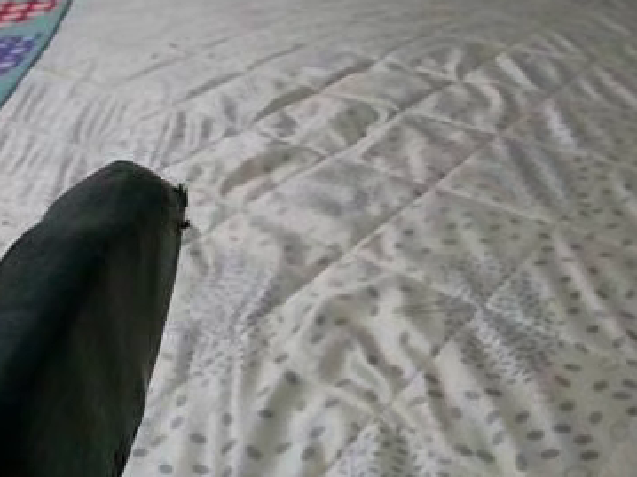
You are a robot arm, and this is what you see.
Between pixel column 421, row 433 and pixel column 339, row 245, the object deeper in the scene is pixel column 339, row 245.
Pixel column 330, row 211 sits 50.2 centimeters from the camera.
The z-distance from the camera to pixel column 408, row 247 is 45.9 centimeters.
